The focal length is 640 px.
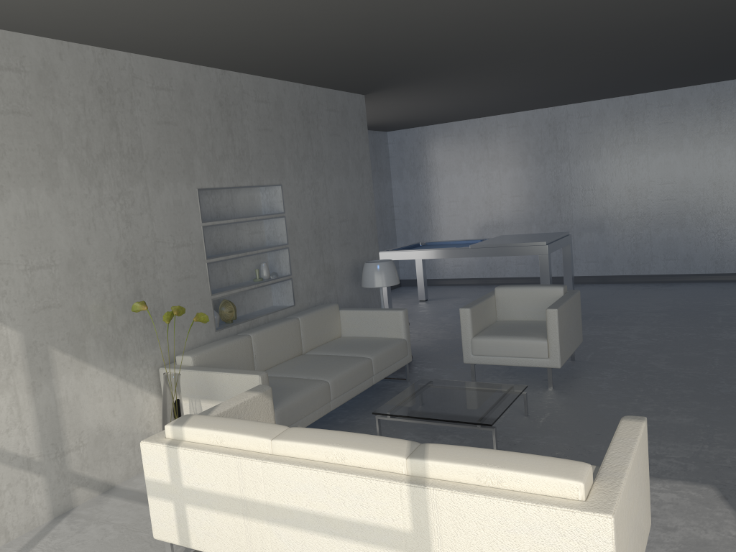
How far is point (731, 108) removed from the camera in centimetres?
783

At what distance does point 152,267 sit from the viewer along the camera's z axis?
3945 mm

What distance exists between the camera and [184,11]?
315 cm

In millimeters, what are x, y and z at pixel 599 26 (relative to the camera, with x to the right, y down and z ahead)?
(1555, -1681, 4290)

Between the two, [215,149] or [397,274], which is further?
[397,274]

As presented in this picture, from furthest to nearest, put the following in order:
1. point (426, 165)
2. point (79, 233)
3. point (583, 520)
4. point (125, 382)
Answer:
point (426, 165)
point (125, 382)
point (79, 233)
point (583, 520)

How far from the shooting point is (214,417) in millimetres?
2680

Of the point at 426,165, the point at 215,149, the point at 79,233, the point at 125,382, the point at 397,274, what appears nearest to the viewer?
the point at 79,233

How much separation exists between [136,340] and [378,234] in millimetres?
6289

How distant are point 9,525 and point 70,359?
853 millimetres

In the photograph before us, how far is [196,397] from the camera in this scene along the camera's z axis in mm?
3802

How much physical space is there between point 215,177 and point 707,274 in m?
6.67

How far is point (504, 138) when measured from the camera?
9252 millimetres

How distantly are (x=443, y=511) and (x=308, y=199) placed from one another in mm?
3756

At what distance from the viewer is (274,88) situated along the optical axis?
5035 mm

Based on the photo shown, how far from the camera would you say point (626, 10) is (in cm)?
394

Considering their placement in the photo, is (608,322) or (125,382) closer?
(125,382)

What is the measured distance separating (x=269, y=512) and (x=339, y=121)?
4.18 metres

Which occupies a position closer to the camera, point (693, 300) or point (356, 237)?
point (356, 237)

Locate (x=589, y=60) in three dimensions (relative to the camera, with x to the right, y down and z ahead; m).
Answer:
(1.91, -1.87, 5.51)

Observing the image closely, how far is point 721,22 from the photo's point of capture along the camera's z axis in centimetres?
454

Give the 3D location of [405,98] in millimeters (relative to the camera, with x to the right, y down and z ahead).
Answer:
(401, -1882, 6771)

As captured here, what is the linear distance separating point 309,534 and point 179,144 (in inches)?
109
